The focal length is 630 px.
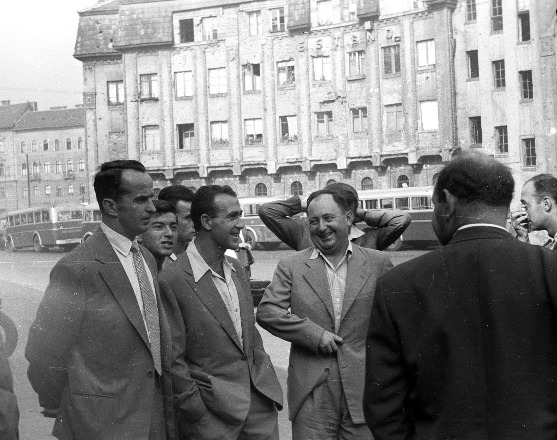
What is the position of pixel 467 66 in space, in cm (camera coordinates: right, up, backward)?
(120, 97, -403)

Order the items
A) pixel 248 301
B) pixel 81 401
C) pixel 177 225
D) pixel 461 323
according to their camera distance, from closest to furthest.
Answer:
1. pixel 461 323
2. pixel 81 401
3. pixel 248 301
4. pixel 177 225

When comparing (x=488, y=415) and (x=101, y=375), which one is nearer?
(x=488, y=415)

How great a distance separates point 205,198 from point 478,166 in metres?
1.57

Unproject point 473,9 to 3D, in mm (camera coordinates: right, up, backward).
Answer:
(1226, 1321, -3980)

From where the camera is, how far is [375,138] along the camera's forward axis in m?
4.12

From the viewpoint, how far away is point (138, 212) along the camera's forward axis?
2611 mm

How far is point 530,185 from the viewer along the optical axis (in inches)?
129

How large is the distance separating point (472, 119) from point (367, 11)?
96 centimetres

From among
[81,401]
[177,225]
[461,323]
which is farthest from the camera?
[177,225]

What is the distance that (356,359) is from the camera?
2922 millimetres

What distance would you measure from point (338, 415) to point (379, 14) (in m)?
2.52

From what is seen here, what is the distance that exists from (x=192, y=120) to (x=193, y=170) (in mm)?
329

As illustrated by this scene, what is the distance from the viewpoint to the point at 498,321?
1779mm

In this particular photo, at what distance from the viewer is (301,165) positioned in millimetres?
4227

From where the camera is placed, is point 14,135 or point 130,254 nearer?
point 130,254

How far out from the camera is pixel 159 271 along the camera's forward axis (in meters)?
3.26

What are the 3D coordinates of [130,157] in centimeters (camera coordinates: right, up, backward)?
(-95, 40, -407)

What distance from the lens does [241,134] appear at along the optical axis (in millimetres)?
4285

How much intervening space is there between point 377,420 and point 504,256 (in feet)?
1.95

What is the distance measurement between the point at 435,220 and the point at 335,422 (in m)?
1.38

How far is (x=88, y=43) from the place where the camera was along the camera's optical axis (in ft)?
13.2

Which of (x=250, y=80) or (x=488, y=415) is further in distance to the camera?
(x=250, y=80)
